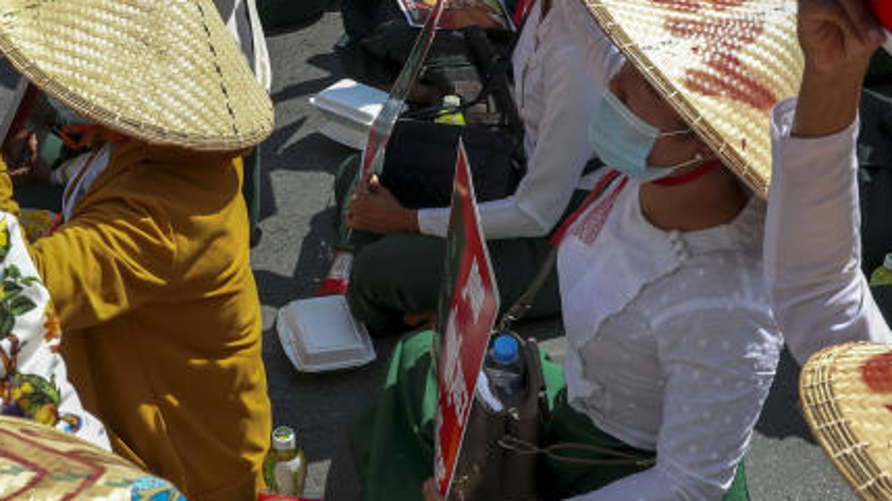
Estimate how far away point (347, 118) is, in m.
5.117
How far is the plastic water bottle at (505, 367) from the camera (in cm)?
282.4
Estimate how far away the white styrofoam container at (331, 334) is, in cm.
393.7
